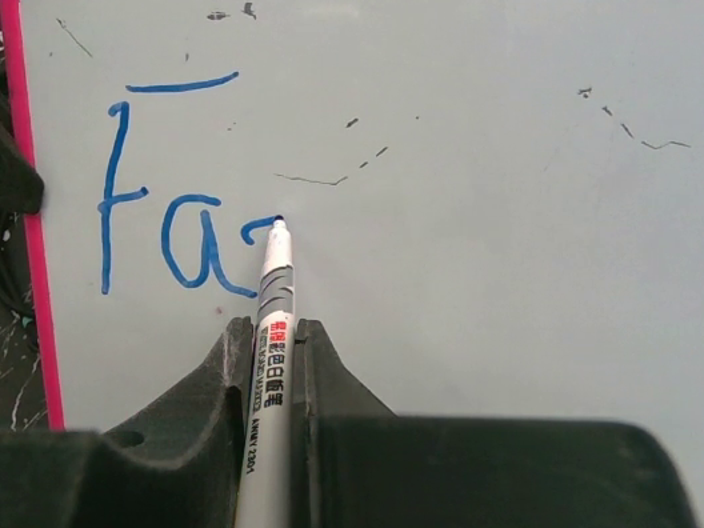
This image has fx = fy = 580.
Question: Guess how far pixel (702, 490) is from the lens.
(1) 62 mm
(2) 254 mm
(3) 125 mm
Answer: 2

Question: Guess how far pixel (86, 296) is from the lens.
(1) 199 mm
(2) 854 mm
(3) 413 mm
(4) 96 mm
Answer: 1

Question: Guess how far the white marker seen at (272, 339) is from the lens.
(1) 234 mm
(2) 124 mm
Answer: 2

